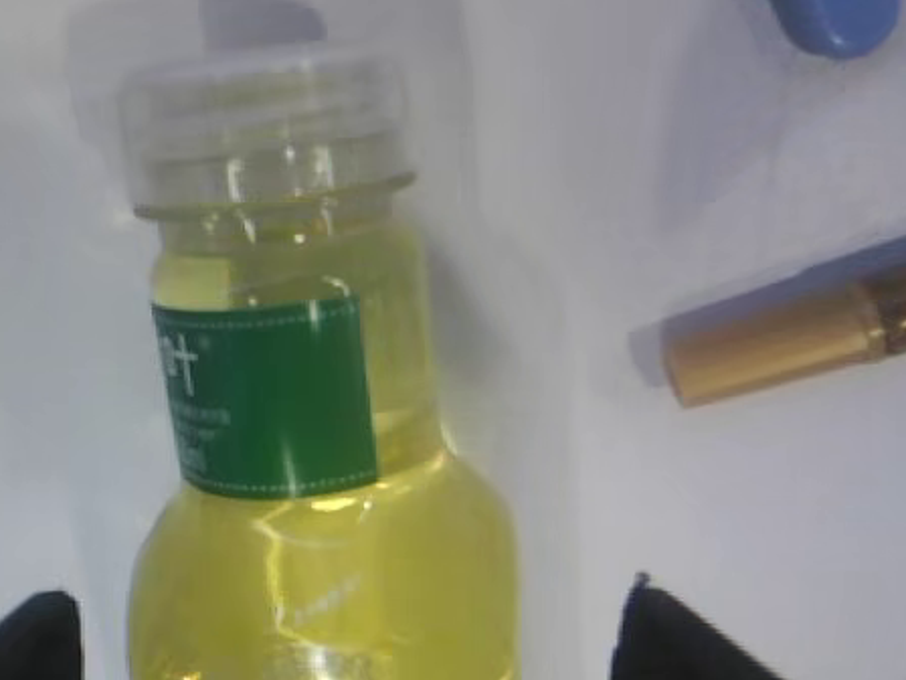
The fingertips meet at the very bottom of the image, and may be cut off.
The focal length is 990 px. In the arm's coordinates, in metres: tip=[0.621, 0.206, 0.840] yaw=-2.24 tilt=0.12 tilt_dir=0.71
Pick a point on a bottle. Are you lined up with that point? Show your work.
Bottle: pixel (318, 614)
Where the gripper would land: (359, 598)
Error right in the image: about -0.005 m
Error up in the image: about -0.002 m
Image right, in the arm's axes = (cos(yaw), sin(yaw)) = (cos(-2.24), sin(-2.24)) = (-0.620, -0.784)
Image up, in the arm's axes = (-sin(yaw), cos(yaw)) = (0.784, -0.620)
Move = error right * image right + error up * image up = -0.005 * (-0.620, -0.784) + (-0.002) * (0.784, -0.620) = (0.002, 0.005) m
New position = tip + move = (0.621, 0.206) + (0.002, 0.005) = (0.623, 0.211) m
Length of the move = sqrt(0.002^2 + 0.005^2) = 0.005 m
Lined up (within 0.02 m)? 0.005 < 0.02, so yes
